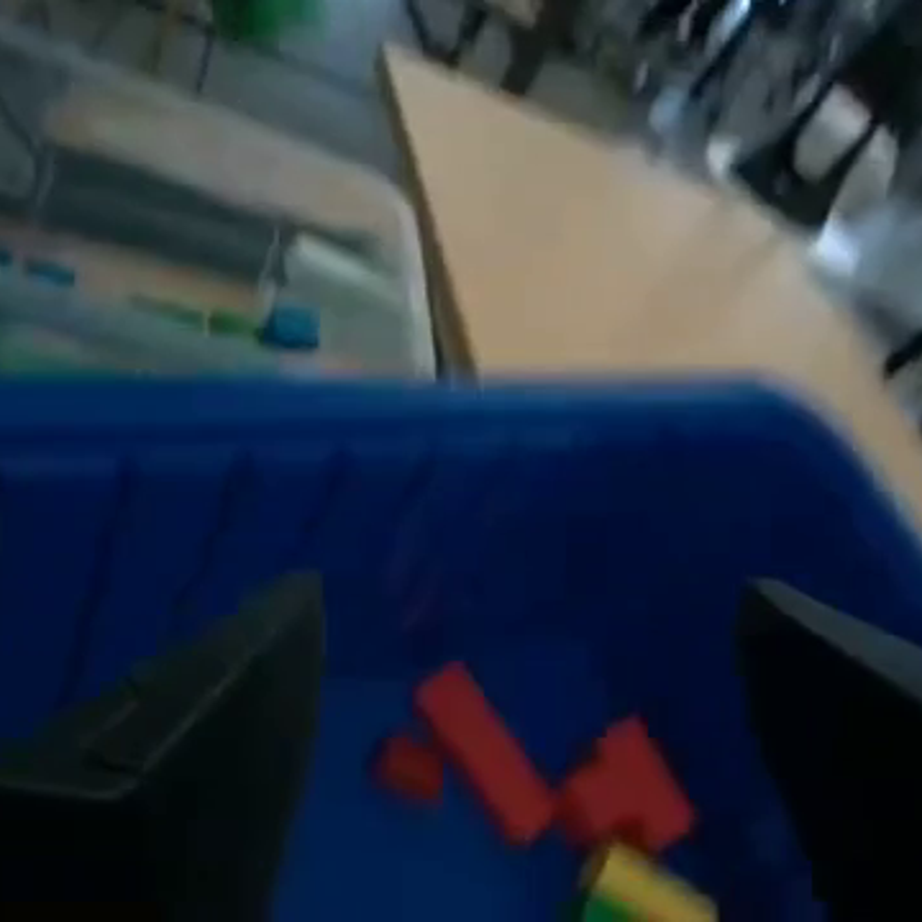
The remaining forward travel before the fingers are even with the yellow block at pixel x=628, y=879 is 20 cm.
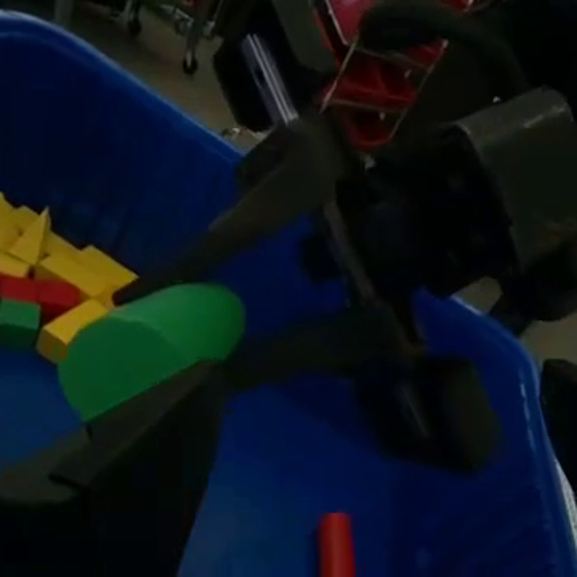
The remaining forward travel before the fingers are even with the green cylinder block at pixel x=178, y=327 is 3 cm.
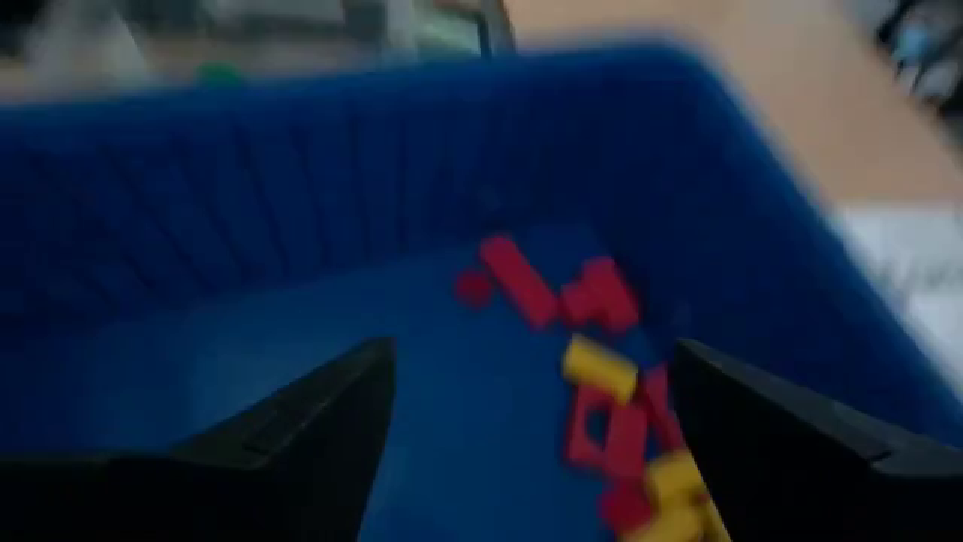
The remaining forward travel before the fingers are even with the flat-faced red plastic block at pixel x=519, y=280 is 32 cm.
